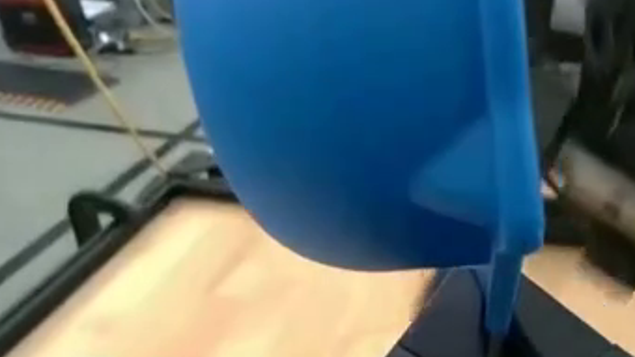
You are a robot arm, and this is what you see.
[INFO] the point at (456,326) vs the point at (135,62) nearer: The point at (456,326)
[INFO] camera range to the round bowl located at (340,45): 2.9 inches
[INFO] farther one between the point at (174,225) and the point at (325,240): The point at (174,225)
